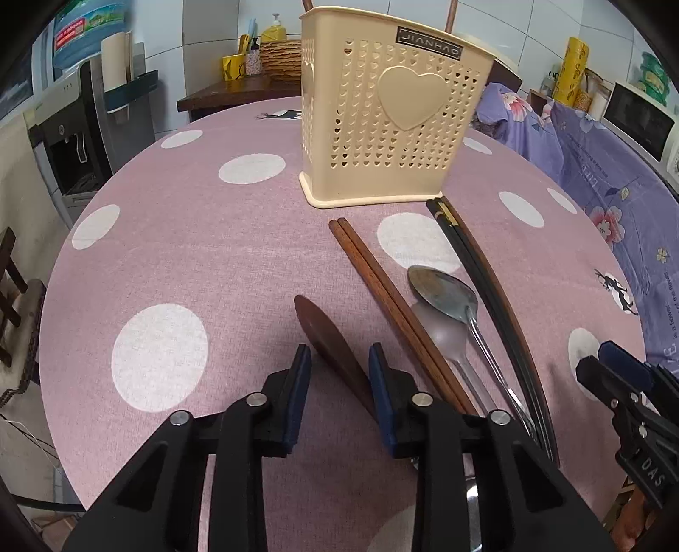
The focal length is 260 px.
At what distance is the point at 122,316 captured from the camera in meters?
0.126

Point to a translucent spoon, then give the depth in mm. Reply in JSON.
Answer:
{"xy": [441, 331], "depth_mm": 140}

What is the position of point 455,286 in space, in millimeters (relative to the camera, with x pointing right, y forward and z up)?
(73, 154, -1)

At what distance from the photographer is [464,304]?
0.468 feet

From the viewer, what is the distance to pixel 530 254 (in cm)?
20.2

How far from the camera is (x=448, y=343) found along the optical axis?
137 millimetres

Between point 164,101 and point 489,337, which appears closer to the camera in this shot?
point 489,337

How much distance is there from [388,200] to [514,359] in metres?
0.161

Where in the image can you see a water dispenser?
(85, 140)

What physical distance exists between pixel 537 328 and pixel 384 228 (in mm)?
144

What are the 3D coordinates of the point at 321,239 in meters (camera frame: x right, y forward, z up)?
(-0.013, 0.181, 0.032)

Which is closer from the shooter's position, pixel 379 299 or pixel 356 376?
pixel 356 376

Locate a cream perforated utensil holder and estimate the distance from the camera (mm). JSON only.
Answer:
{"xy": [382, 128], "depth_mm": 158}

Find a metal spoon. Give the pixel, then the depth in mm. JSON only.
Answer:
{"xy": [446, 293], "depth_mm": 149}

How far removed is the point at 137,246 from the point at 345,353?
183 mm

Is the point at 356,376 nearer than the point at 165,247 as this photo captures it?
Yes

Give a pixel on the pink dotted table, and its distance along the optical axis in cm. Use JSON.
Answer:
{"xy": [191, 255], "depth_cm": 16.2}

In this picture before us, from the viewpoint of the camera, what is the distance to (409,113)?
5.89 inches

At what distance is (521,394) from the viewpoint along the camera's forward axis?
0.121 m

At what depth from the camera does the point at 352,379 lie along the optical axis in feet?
0.387

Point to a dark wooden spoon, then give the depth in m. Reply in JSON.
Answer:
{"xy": [327, 340], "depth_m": 0.128}

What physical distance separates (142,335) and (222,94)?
27.14 inches

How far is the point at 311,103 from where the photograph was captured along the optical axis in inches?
5.67
